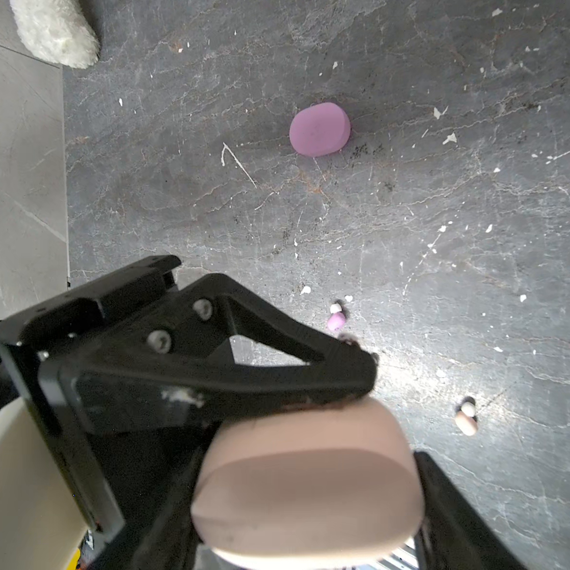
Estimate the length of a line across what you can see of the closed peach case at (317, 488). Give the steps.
Real size ≈ 5.6 cm
Edges: (191, 513), (416, 470)
Size in pixels = √((416 - 191)² + (513 - 470)²) = 229 px
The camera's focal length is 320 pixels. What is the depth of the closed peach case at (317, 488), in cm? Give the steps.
Distance from the camera = focal length × real size / size in pixels = 320 × 5.6 / 229 = 7.8 cm
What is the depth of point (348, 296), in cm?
34.8
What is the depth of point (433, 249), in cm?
30.3
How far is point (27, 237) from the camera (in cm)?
59.4
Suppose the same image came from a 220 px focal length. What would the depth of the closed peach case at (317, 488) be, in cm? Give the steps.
Distance from the camera = focal length × real size / size in pixels = 220 × 5.6 / 229 = 5.4 cm
